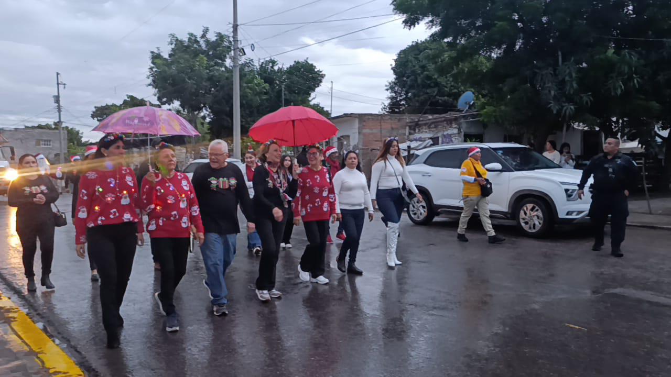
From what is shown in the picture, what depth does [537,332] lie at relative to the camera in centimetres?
479

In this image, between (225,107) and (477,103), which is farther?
(225,107)

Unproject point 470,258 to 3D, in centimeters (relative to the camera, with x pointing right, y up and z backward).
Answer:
(197, -103, -809)

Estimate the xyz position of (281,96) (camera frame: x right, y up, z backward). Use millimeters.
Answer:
(-3466, 5969, -35750)

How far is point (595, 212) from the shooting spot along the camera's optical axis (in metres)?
8.27

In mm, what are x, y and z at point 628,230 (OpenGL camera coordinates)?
(5623, -809, -10625)

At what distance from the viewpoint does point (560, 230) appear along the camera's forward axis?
1069 centimetres

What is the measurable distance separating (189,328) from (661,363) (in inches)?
151

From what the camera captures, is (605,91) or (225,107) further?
(225,107)

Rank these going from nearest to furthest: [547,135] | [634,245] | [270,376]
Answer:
1. [270,376]
2. [634,245]
3. [547,135]

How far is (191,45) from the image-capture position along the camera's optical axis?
32125 millimetres

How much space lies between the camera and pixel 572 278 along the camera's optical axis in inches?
266

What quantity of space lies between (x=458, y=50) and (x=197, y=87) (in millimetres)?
18559

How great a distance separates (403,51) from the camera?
34.8 meters

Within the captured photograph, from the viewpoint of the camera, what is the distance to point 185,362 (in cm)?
416

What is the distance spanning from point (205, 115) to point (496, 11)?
70.7 ft

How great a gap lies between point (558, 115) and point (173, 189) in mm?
12520

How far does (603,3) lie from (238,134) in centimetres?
1374

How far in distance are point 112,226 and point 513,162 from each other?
789 cm

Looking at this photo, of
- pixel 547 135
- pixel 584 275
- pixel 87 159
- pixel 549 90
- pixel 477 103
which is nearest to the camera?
pixel 87 159

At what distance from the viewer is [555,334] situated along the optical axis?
475cm

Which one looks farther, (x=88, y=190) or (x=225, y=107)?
(x=225, y=107)

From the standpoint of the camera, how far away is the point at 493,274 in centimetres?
703
